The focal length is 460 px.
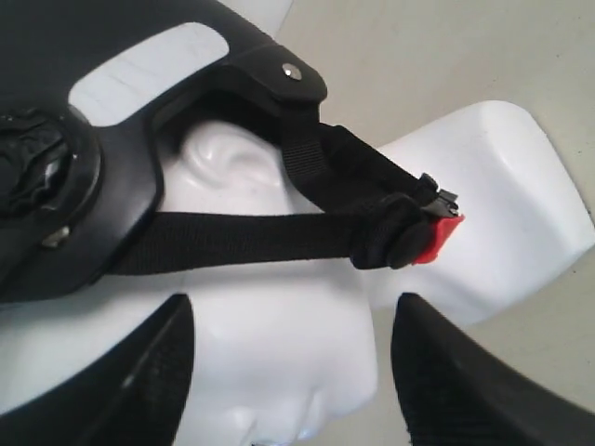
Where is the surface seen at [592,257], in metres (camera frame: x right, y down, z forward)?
(0.196, 0.035, 0.306)

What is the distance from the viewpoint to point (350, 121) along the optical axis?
0.553 metres

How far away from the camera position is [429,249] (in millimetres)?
181

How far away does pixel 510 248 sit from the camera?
29.7 centimetres

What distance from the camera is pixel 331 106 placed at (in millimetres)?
590

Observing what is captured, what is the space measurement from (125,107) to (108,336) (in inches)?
2.62

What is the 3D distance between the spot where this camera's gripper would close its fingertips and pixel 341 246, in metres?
0.045

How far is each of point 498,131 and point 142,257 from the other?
255 mm

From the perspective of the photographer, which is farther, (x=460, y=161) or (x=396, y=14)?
(x=396, y=14)

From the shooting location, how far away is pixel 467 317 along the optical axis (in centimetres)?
33.6

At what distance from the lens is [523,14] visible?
0.347 metres

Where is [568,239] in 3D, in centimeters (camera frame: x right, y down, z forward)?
(16.7, 2.1, 28.3)

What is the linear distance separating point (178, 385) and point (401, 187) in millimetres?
117

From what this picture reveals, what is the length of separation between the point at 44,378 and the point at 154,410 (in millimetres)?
53

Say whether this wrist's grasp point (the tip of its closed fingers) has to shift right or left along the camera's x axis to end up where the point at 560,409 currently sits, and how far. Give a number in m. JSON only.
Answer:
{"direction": "right", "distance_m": 0.040}

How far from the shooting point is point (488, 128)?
30.0 centimetres

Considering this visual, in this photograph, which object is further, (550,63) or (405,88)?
(405,88)

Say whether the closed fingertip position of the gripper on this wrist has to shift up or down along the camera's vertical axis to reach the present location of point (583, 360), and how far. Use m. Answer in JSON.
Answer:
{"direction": "down", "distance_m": 0.074}

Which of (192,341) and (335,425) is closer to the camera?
(192,341)

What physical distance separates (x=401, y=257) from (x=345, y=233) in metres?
0.026

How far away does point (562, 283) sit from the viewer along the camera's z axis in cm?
32.5

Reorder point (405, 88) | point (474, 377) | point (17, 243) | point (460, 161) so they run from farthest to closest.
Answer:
point (405, 88) → point (460, 161) → point (17, 243) → point (474, 377)

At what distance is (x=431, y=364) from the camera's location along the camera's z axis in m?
0.094

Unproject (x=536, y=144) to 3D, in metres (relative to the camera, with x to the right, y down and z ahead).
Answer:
(0.163, -0.041, 0.313)

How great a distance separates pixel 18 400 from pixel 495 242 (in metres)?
0.270

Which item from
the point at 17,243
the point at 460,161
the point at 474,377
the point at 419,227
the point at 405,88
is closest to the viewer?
the point at 474,377

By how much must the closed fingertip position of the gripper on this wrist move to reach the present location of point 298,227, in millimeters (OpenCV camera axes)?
(1, -24, 28)
